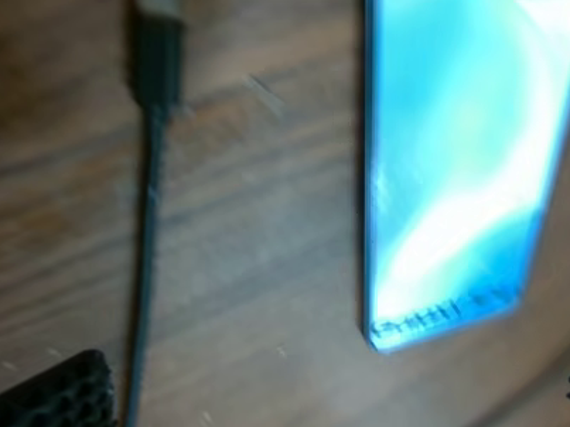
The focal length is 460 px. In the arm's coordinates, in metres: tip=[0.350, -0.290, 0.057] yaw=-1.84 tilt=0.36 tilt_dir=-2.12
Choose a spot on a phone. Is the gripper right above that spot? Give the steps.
Phone: at (481, 21)
Spot straight below the gripper: (262, 217)
Error right in the picture: about 0.066 m
Error up in the picture: about 0.057 m
Picture right, in the arm's axes = (cos(yaw), sin(yaw)) = (cos(-1.84), sin(-1.84)) = (-0.266, -0.964)
Picture up, in the arm's axes = (-sin(yaw), cos(yaw)) = (0.964, -0.266)
Move = error right * picture right + error up * picture up = 0.066 * (-0.266, -0.964) + 0.057 * (0.964, -0.266) = (0.037, -0.079) m
Goal = tip + move = (0.350, -0.290) + (0.037, -0.079) = (0.387, -0.369) m
Distance to move = sqrt(0.037^2 + (-0.079)^2) = 0.087 m
Lined up (within 0.02 m)? 0.087 >= 0.02, so no
